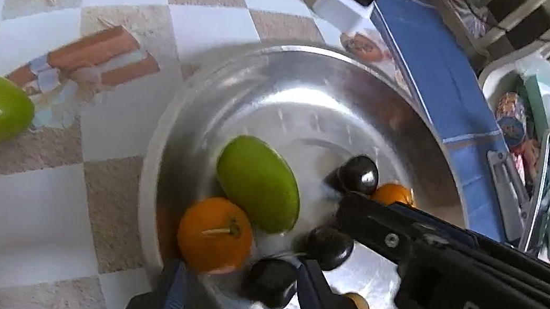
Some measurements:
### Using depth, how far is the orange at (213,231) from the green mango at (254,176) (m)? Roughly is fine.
around 0.04 m

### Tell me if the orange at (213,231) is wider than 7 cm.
nope

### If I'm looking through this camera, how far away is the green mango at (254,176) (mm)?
around 159 mm

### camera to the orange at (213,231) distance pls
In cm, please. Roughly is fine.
around 14 cm

